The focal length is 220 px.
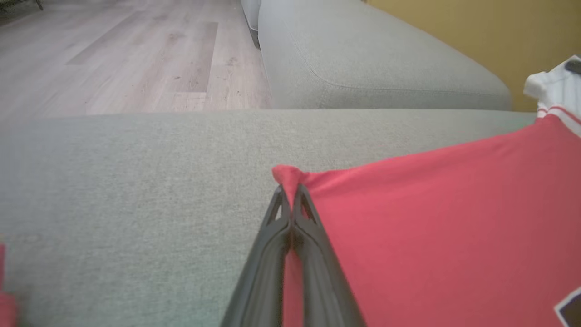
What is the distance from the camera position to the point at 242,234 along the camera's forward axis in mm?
141

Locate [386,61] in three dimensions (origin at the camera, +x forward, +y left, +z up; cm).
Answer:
(47.6, -20.8, 24.3)

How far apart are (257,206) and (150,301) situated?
0.079 m

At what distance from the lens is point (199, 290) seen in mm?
116

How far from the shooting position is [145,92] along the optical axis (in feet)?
3.077

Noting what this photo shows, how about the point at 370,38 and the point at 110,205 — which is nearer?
the point at 110,205

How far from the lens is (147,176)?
0.553 feet

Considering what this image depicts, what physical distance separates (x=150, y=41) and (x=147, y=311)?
1.736 metres

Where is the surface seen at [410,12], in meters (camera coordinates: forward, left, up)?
(0.915, -0.506, 0.686)

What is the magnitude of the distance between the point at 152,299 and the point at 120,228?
5.4 centimetres

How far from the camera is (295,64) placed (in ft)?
1.735

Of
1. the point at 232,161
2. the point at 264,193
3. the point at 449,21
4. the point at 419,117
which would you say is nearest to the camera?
the point at 264,193

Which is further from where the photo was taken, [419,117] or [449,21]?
[449,21]

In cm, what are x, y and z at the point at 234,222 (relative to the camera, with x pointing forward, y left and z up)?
(14.6, 3.7, -3.2)

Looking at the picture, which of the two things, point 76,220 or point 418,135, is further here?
point 418,135

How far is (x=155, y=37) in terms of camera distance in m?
1.393

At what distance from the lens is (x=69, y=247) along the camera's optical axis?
0.125m

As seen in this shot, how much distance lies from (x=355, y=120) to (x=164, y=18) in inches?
84.92

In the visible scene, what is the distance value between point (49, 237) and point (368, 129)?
280mm

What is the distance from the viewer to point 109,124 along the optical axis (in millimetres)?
229

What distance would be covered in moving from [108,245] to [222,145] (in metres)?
0.113

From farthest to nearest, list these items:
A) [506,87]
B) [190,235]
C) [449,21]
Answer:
[449,21] → [506,87] → [190,235]

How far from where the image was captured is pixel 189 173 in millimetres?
174
